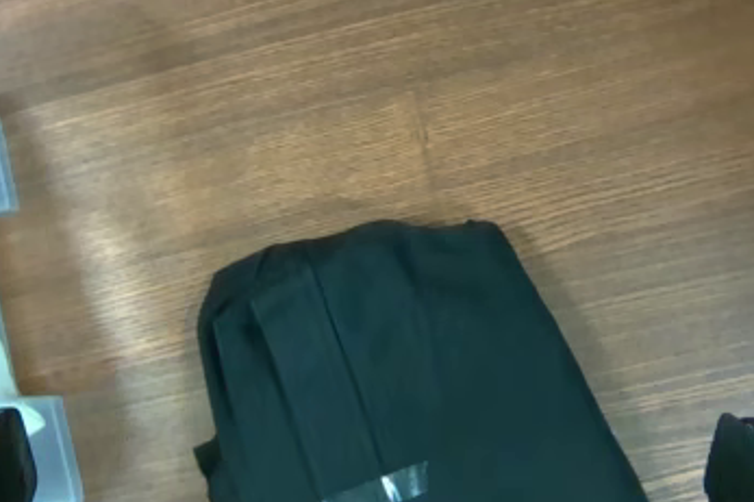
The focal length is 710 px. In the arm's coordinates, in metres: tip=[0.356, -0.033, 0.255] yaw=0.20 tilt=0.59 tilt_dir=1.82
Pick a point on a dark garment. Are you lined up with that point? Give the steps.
Dark garment: pixel (390, 364)
Going straight down, the gripper lands at: (407, 347)
Gap right in the picture ≈ -0.007 m
Gap up in the picture ≈ -0.007 m
Picture right, in the arm's axes = (cos(yaw), sin(yaw)) = (cos(0.20), sin(0.20)) = (0.980, 0.199)
Picture up, in the arm's axes = (-sin(yaw), cos(yaw)) = (-0.199, 0.980)
Move = gap right × picture right + gap up × picture up = -0.007 × (0.980, 0.199) + (-0.007) × (-0.199, 0.980) = (-0.005, -0.008) m
Goal = tip + move = (0.356, -0.033) + (-0.005, -0.008) = (0.351, -0.041) m
Distance to move = √((-0.005)² + (-0.008)²) = 0.009 m
Lined up (within 0.02 m)? 0.009 < 0.02, so yes
